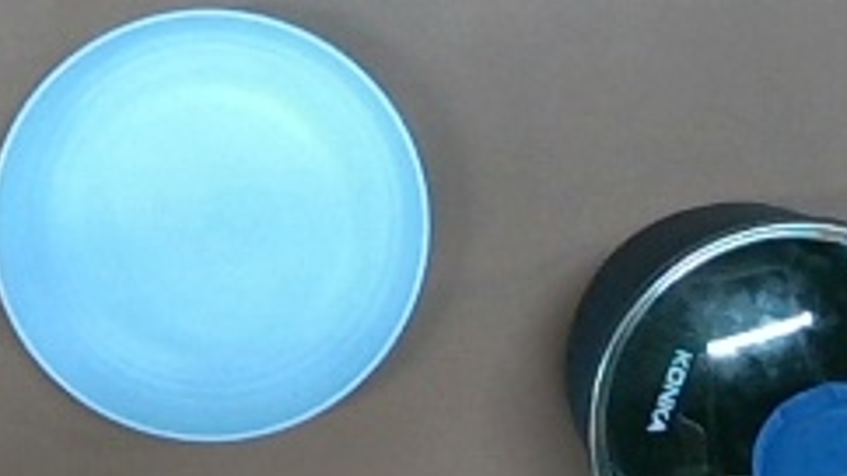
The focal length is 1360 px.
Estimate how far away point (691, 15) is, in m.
0.628
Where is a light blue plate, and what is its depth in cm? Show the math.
Pixel: (211, 229)
Endpoints: (210, 12), (210, 439)
Span in the image = 439 - 12 = 427 px
Physical span ~ 19.7 cm
Distance = focal length * physical span / span in the image = 1360 * 19.7 / 427 = 62.7 cm
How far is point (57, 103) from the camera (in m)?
0.614
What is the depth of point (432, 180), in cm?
63.8
